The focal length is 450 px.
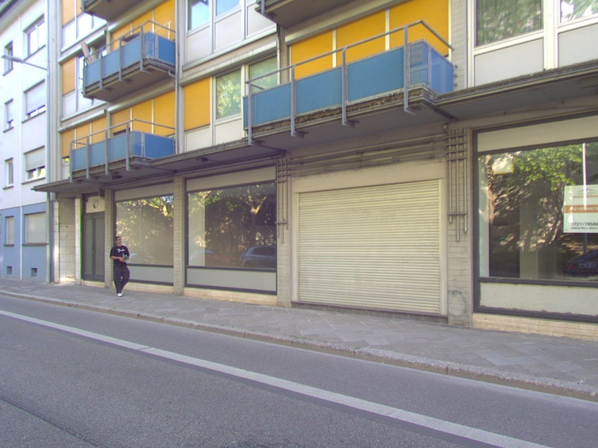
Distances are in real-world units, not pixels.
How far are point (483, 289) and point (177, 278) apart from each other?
833 centimetres

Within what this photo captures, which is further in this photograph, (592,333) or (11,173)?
(11,173)

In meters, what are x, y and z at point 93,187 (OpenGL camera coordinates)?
(-7.43, 1.29, -16.01)

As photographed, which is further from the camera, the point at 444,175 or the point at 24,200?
the point at 24,200

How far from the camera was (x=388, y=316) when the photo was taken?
892cm

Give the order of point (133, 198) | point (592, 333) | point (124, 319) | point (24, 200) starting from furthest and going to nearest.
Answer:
point (24, 200)
point (133, 198)
point (124, 319)
point (592, 333)

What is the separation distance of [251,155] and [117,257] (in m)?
5.41

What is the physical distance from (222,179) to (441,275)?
625 cm

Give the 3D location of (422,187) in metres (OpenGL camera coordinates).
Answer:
(2.30, 0.66, -8.66)

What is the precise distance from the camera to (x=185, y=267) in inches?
505

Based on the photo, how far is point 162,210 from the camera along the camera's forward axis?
17068 millimetres

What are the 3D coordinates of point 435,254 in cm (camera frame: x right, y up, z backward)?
(248, -54, -846)

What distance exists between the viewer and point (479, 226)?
8.04 meters

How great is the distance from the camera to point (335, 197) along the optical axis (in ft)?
32.1

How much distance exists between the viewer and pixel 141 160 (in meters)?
12.2

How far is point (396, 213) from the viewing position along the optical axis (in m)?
8.94

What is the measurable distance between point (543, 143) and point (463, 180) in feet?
4.21

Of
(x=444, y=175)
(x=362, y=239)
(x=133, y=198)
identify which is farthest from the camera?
(x=133, y=198)

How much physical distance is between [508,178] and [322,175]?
565cm

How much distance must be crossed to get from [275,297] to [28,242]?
1500 cm

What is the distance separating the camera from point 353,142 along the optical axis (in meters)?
9.49

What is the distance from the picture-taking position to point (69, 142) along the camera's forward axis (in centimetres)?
1754

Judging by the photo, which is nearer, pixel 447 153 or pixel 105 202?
pixel 447 153
